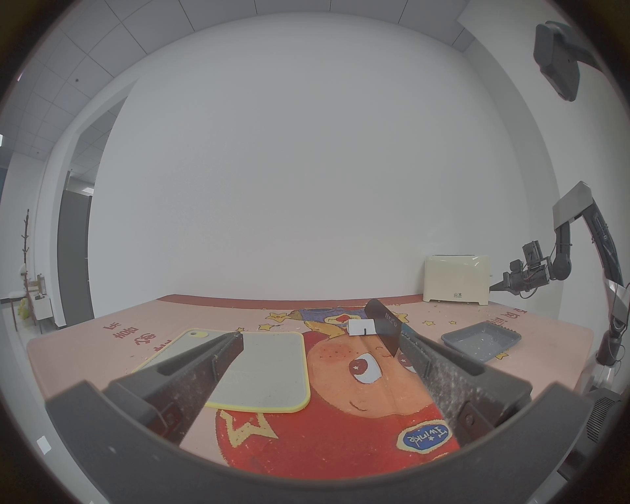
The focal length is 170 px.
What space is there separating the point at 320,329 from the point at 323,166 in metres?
0.553

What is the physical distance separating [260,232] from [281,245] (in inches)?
3.52

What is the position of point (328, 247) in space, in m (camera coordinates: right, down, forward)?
(0.041, -0.018, 0.604)

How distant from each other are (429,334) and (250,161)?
77.1cm

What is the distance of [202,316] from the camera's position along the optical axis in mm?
393

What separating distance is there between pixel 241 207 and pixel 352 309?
523 millimetres

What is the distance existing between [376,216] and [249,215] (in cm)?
46.7

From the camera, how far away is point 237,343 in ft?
0.298

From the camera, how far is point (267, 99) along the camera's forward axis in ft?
1.830

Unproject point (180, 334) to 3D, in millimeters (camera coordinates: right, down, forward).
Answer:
(-289, 173, 279)

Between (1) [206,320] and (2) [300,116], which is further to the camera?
(2) [300,116]

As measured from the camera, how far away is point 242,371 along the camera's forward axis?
206 mm

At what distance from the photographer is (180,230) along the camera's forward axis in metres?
0.575

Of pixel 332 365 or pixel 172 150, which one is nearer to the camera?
pixel 332 365

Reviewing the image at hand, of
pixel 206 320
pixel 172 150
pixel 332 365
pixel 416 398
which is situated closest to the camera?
pixel 416 398

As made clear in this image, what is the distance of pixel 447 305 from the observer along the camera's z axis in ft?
1.479

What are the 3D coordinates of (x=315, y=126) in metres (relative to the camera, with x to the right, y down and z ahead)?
(-0.004, -0.497, 0.578)

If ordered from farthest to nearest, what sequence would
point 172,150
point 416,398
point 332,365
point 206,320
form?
1. point 172,150
2. point 206,320
3. point 332,365
4. point 416,398

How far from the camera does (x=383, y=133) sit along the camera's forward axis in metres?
0.589

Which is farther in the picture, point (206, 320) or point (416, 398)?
point (206, 320)

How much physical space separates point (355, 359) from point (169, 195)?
0.863 metres

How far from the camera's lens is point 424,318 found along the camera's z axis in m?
0.386

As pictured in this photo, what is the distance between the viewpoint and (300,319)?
16.68 inches
